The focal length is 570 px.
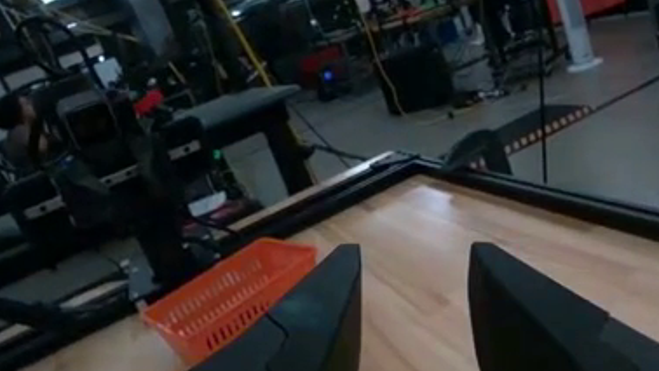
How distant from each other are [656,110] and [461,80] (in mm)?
1863

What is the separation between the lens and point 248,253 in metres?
0.630

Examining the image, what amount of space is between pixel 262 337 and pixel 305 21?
5310 mm

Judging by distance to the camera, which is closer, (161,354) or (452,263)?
(452,263)

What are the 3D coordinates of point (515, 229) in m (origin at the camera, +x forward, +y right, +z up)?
(0.559, 0.185, -0.043)

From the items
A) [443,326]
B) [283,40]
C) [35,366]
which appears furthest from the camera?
[283,40]

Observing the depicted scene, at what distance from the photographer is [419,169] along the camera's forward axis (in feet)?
2.695

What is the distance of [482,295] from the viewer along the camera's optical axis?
9.3 centimetres

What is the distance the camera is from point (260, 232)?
0.790m

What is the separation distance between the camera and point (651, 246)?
1.460 ft

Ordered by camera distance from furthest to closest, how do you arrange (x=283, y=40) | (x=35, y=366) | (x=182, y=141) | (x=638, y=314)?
(x=283, y=40) > (x=35, y=366) > (x=182, y=141) > (x=638, y=314)

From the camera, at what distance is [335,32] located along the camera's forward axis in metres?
5.128

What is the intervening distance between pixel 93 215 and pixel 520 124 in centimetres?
326.5

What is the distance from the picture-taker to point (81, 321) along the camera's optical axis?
71.4cm

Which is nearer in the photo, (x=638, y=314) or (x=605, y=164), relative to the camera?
(x=638, y=314)

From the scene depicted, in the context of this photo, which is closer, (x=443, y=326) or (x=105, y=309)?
(x=443, y=326)

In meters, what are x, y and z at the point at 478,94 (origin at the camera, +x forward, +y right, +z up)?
(4.270, 1.139, 0.691)

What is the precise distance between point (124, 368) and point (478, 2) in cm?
421.7

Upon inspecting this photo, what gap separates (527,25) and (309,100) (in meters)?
2.150

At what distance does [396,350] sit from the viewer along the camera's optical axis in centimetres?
44.3

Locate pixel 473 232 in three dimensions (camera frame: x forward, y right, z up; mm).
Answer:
(590, 151, -49)

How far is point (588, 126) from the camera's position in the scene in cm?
313.4

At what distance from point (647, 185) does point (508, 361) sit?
2502 mm
